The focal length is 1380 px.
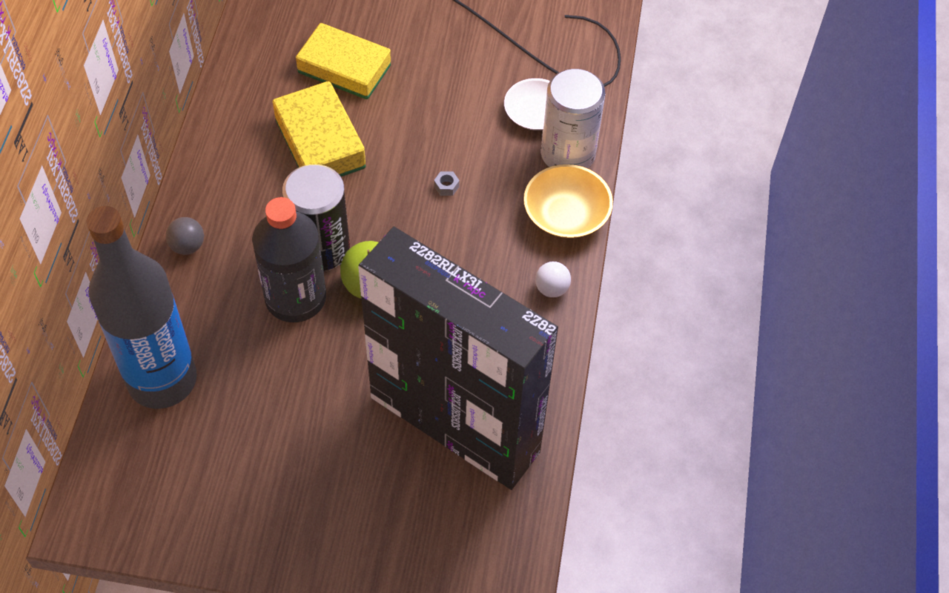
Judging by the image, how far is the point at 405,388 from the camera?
55.44 inches

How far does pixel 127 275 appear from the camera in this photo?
1292mm

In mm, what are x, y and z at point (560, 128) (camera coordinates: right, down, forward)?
(98, -192, 1578)

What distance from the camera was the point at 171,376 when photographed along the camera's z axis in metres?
1.433

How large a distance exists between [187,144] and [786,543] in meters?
0.957

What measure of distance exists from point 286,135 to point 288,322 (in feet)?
0.804

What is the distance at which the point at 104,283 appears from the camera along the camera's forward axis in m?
1.298

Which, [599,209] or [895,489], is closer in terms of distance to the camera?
[895,489]

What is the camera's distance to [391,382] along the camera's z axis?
4.662 feet

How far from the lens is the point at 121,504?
1420mm

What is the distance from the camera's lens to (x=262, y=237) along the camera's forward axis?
143.4 centimetres

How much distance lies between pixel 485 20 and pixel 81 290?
2.247ft

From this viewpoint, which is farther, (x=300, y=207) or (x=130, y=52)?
(x=130, y=52)

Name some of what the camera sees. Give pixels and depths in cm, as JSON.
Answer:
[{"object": "sponge", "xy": [343, 61], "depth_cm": 169.6}, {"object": "box", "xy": [456, 356], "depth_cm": 127.7}]

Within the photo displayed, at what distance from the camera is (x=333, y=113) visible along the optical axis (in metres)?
1.643

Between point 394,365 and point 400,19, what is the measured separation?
22.70 inches

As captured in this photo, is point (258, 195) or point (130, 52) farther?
point (130, 52)

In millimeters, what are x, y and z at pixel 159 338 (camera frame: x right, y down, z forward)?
(-311, 41, 1367)
